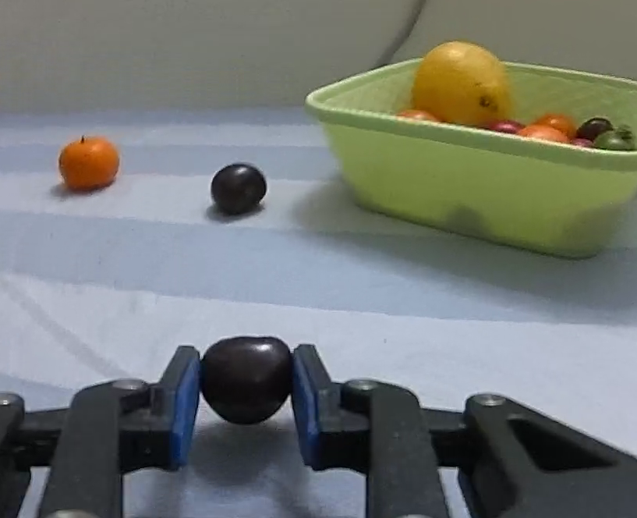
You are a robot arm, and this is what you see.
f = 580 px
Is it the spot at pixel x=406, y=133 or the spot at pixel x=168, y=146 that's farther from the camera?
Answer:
the spot at pixel x=168, y=146
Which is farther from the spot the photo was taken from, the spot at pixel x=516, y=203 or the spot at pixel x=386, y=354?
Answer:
the spot at pixel x=516, y=203
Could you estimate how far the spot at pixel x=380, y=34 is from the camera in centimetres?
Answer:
about 46.6 cm
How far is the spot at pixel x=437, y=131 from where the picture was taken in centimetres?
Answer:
about 22.6 cm
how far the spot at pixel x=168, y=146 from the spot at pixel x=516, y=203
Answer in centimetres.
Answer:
about 25.8 cm
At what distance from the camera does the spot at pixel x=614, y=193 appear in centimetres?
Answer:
about 20.9 cm
